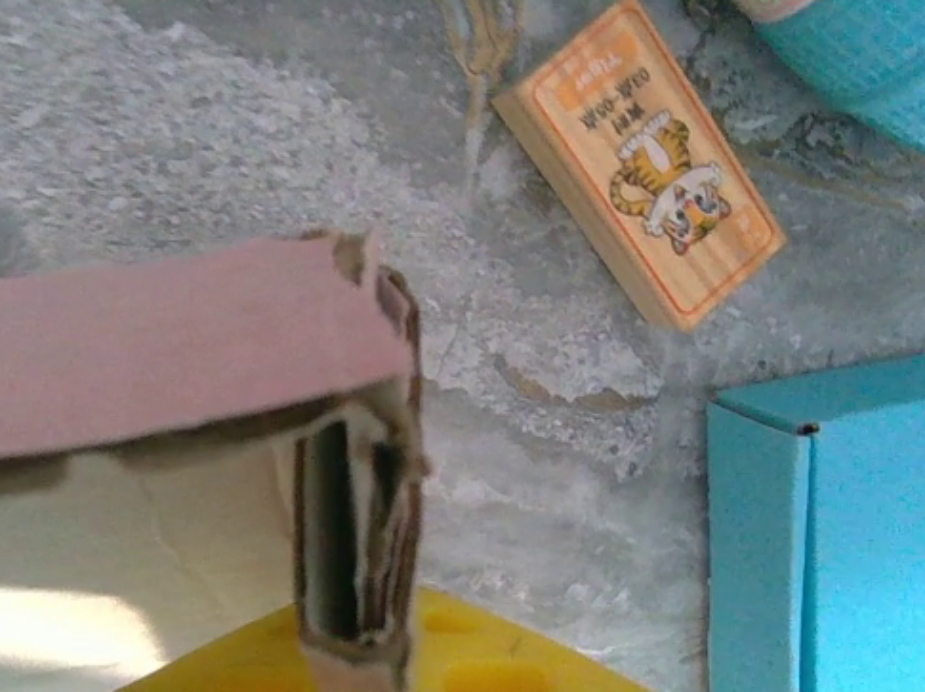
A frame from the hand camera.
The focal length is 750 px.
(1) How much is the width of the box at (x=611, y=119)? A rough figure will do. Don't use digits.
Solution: three centimetres
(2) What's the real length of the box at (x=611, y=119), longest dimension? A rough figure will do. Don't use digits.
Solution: six centimetres
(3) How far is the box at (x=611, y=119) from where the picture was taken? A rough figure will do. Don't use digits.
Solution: fourteen centimetres
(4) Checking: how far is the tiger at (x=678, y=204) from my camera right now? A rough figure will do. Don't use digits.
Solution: fourteen centimetres
